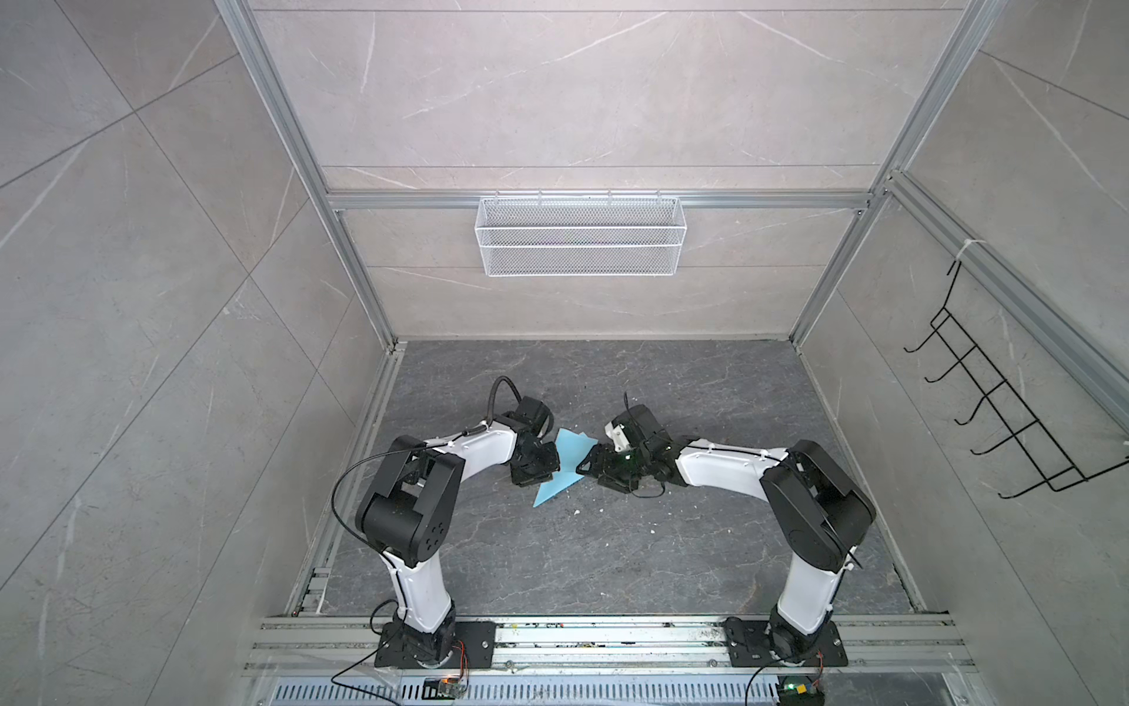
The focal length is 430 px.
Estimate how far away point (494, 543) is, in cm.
86.5
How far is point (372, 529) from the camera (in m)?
0.500
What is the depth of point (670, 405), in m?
1.086
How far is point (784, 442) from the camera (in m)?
1.021
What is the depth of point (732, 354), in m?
1.204
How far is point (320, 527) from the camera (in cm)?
93.6
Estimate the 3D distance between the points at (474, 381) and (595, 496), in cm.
45.0
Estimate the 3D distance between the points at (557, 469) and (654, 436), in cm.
21.6
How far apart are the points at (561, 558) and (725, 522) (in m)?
0.348
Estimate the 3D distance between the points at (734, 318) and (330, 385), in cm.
105.8
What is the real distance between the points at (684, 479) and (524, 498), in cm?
38.6
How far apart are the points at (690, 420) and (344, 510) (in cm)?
81.6
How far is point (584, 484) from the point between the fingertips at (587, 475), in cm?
4.3
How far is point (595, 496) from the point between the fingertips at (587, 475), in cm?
5.3
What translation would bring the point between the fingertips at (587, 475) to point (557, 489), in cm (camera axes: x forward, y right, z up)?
1.3, -6.5, -3.4
